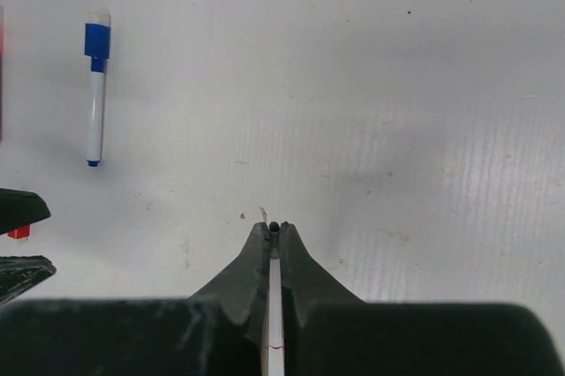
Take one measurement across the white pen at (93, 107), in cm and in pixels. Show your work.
Real span ~ 11.5 cm
Endpoints: (91, 166), (98, 12)
Span in pixels = sqrt((98 - 91)**2 + (166 - 12)**2) = 154 px
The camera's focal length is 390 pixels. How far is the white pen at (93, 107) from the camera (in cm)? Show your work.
Distance from the camera = focal length * real span / span in pixels = 390 * 11.5 / 154 = 29.1 cm
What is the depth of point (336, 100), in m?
0.23
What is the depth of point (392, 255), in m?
0.23
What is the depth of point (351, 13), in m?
0.23
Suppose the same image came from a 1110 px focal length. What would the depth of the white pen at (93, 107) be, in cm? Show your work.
Distance from the camera = focal length * real span / span in pixels = 1110 * 11.5 / 154 = 82.9 cm
